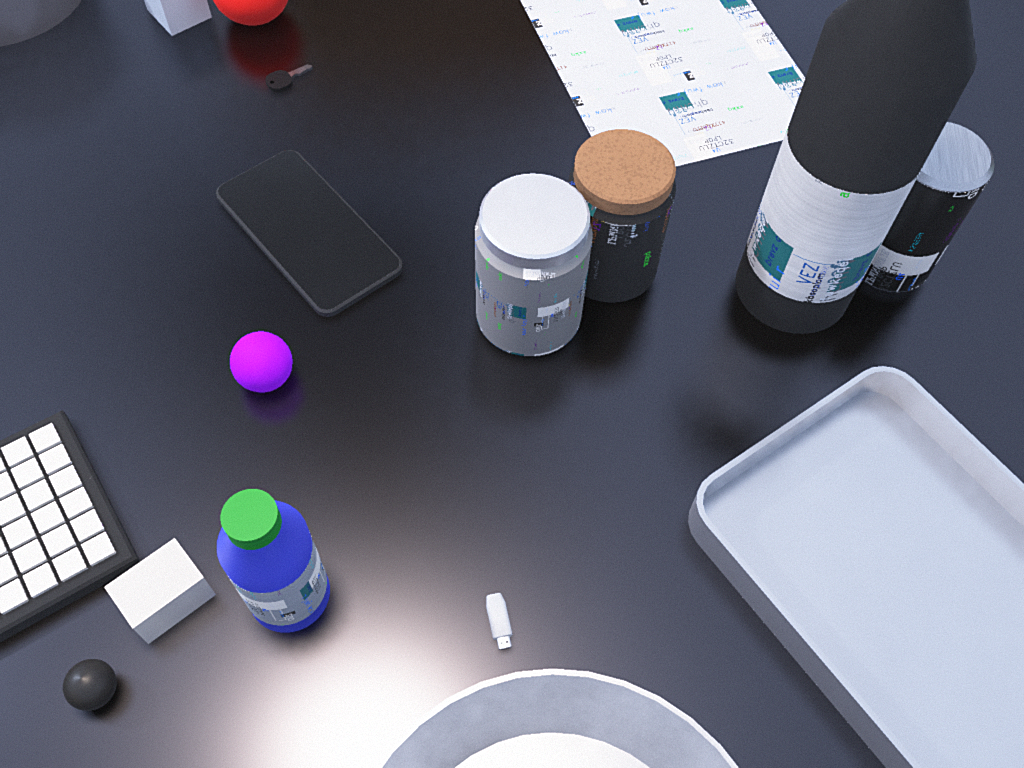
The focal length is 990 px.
- the can at (x=932, y=210) depth (from camera): 683 mm.
- the phone at (x=309, y=232) vs the ball at (x=89, y=684) farther: The phone.
- depth offset the surface at (x=519, y=165) relative to the surface at (x=342, y=594): 194 mm.
